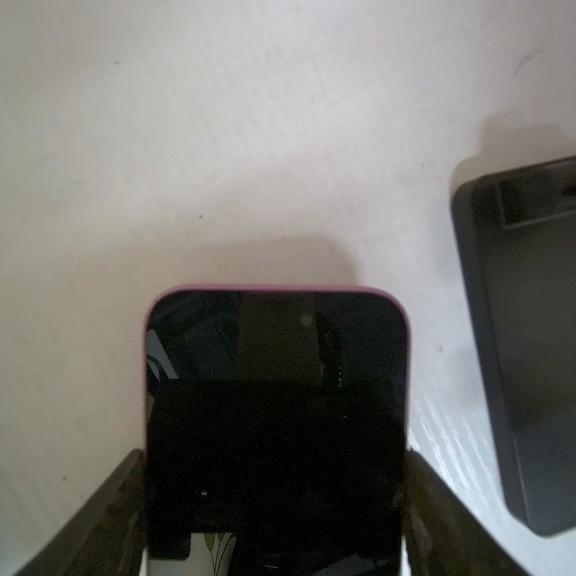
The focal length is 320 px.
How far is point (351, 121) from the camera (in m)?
0.100
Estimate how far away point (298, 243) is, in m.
0.100
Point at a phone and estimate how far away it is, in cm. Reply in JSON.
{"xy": [279, 368], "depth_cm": 8.5}
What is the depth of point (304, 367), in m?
0.085
